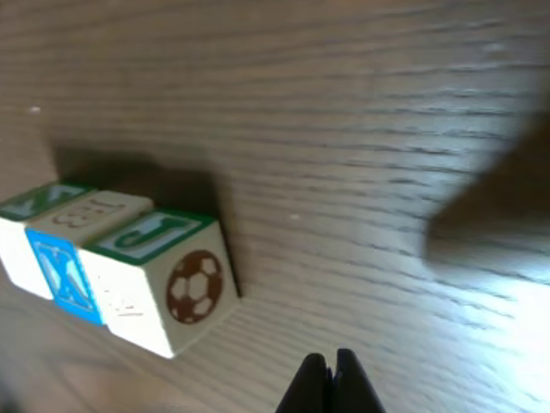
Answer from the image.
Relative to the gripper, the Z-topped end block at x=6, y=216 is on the left.
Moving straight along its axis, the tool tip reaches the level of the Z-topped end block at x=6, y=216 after 2.7 inches.
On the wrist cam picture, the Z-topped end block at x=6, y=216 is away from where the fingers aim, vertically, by 0.2 inches up.
